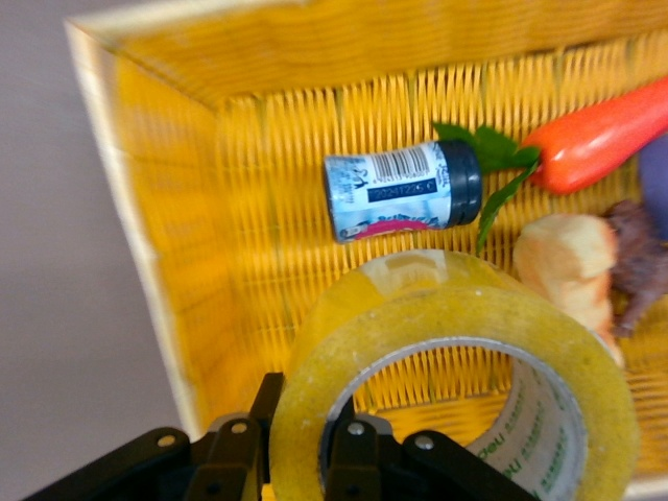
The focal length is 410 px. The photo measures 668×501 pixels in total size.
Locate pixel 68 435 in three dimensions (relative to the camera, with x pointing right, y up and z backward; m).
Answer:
(-0.190, -0.130, -0.284)

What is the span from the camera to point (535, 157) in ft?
0.707

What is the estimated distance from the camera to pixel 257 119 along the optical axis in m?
0.235

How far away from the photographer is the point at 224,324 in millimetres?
245

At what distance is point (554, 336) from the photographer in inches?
4.41

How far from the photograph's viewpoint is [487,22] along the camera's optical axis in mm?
197

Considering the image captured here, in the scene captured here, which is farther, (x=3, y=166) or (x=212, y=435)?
(x=3, y=166)

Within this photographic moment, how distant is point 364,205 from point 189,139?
4.01 inches

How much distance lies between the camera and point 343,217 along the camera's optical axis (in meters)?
0.203

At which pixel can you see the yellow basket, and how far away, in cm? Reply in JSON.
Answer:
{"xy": [167, 261], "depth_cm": 20.2}

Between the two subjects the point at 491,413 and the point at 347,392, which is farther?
the point at 491,413

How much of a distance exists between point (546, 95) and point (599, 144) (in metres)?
0.045

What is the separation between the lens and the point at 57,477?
291 millimetres

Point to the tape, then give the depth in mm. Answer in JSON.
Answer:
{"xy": [450, 343], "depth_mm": 113}

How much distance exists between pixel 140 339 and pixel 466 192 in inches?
8.85

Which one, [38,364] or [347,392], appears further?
[38,364]

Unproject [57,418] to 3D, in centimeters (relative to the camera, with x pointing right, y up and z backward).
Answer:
(-19.5, -11.6, -28.0)

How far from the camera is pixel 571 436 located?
12.6 centimetres

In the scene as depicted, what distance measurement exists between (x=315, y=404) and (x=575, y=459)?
0.083 m
